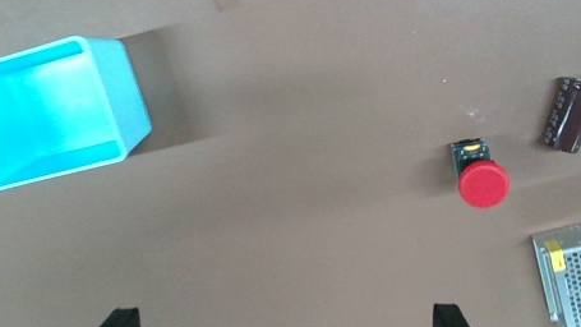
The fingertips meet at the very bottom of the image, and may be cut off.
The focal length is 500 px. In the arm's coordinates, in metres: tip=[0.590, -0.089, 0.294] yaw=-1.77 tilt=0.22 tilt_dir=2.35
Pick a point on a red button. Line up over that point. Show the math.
Red button: pixel (483, 182)
Where the gripper would land: (349, 110)
Error right in the picture ≈ 0.109 m
Error up in the picture ≈ -0.039 m
Picture right, in the arm's axes = (cos(yaw), sin(yaw)) = (cos(-1.77), sin(-1.77)) = (-0.198, -0.980)
Picture up, in the arm's axes = (-sin(yaw), cos(yaw)) = (0.980, -0.198)
Move = error right · picture right + error up · picture up = 0.109 · (-0.198, -0.980) + (-0.039) · (0.980, -0.198) = (-0.060, -0.099) m
Goal = tip + move = (0.590, -0.089) + (-0.060, -0.099) = (0.530, -0.188) m
Length of the move = √((-0.060)² + (-0.099)²) = 0.116 m
Lined up already (within 0.02 m)? 0.116 ≥ 0.02, so no
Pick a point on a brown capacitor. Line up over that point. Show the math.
Brown capacitor: pixel (576, 93)
Where the gripper would land: (349, 110)
Error right in the picture ≈ 0.191 m
Error up in the picture ≈ 0.020 m
Picture right, in the arm's axes = (cos(yaw), sin(yaw)) = (cos(-1.77), sin(-1.77)) = (-0.198, -0.980)
Picture up, in the arm's axes = (-sin(yaw), cos(yaw)) = (0.980, -0.198)
Move = error right · picture right + error up · picture up = 0.191 · (-0.198, -0.980) + 0.020 · (0.980, -0.198) = (-0.018, -0.191) m
Goal = tip + move = (0.590, -0.089) + (-0.018, -0.191) = (0.572, -0.280) m
Length of the move = √((-0.018)² + (-0.191)²) = 0.192 m
Lined up already (within 0.02 m)? 0.192 ≥ 0.02, so no
